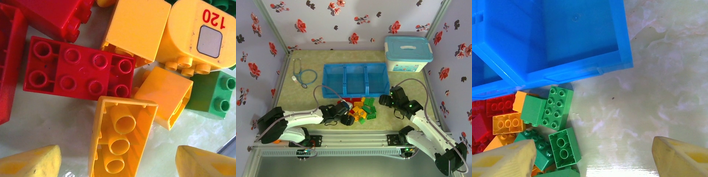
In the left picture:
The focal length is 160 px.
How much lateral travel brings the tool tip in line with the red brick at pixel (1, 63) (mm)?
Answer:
63 mm to the left
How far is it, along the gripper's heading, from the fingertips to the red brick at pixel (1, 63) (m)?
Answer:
0.011 m
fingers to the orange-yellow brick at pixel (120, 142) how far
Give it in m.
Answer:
0.003 m
